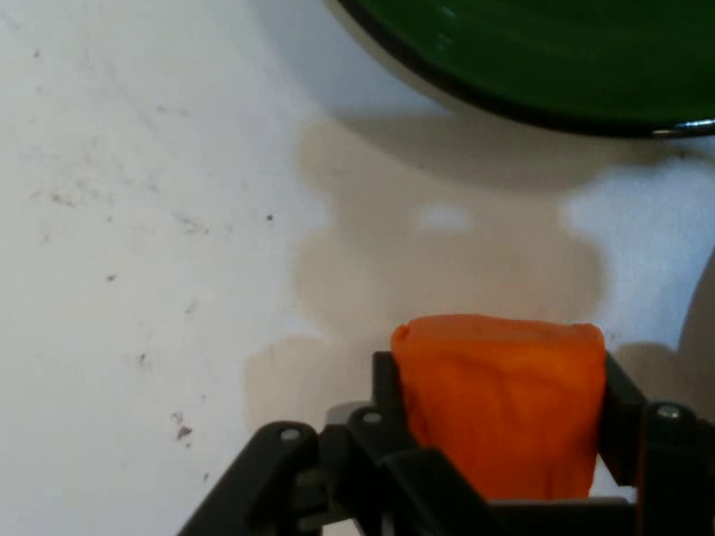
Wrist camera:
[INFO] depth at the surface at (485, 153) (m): 0.227
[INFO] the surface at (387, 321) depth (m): 0.237
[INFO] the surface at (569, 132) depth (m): 0.203
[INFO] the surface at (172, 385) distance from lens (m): 0.256
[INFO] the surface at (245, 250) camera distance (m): 0.247
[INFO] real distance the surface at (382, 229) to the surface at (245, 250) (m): 0.049
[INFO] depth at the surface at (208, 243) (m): 0.250
